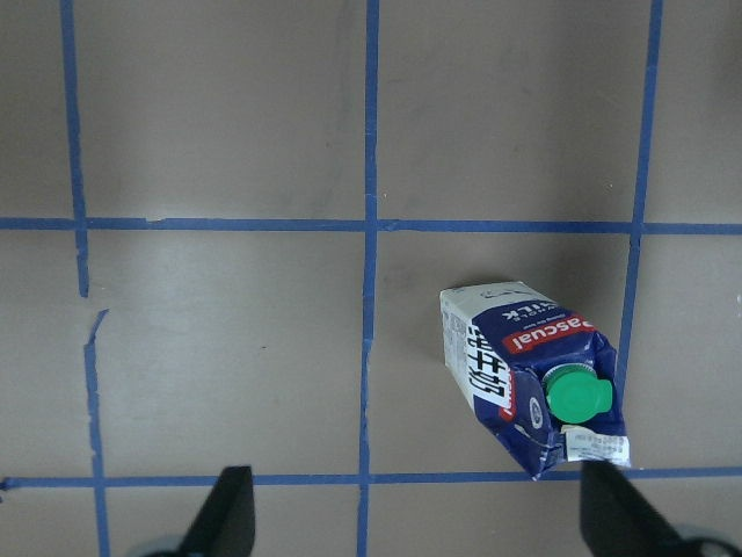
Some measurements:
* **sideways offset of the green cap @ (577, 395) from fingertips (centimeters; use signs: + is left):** -10
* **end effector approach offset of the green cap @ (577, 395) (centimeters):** 13
